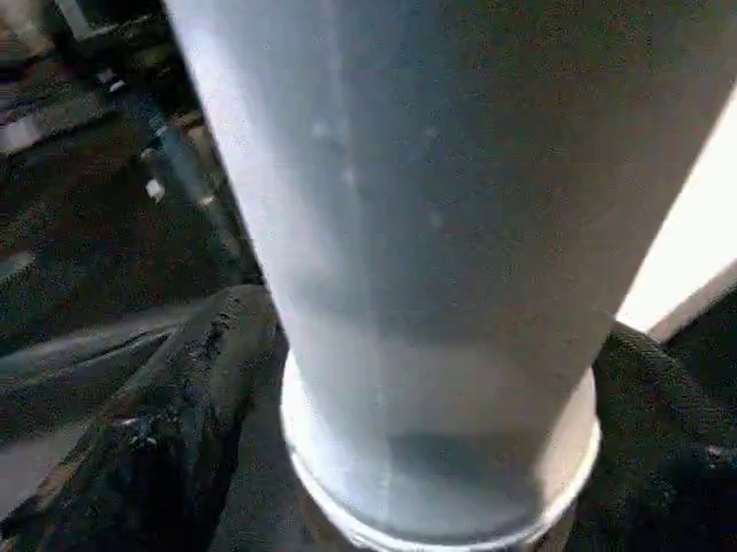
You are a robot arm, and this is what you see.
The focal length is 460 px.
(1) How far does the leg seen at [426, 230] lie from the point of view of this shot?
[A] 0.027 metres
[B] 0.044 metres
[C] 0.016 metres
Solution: B
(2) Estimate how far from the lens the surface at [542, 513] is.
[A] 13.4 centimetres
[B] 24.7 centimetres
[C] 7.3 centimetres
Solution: C
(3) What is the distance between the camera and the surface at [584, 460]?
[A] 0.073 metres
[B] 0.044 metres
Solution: A
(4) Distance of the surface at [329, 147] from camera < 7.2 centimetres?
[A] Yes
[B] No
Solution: A
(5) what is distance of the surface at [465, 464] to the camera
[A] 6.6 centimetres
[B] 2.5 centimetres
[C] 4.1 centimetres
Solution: A
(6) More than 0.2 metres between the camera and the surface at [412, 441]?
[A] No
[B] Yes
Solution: A
